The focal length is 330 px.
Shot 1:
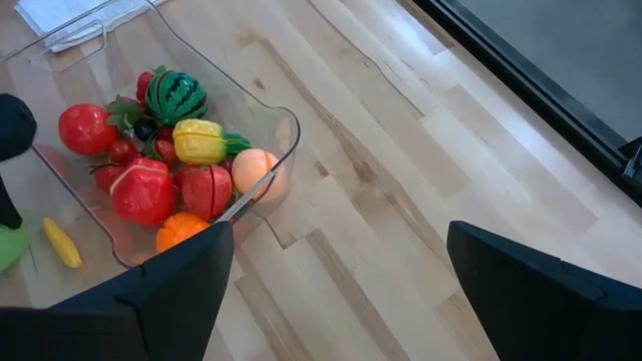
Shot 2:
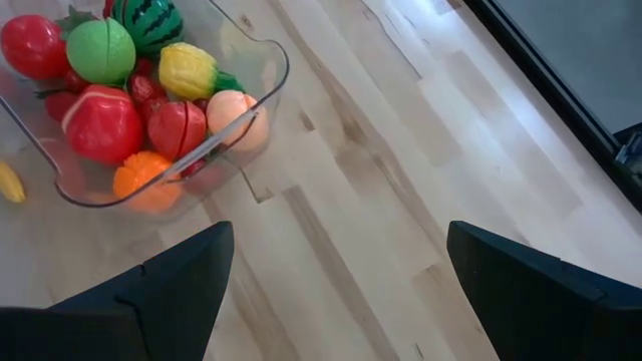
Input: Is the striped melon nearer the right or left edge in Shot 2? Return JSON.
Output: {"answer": "left"}
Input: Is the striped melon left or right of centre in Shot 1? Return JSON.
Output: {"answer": "left"}
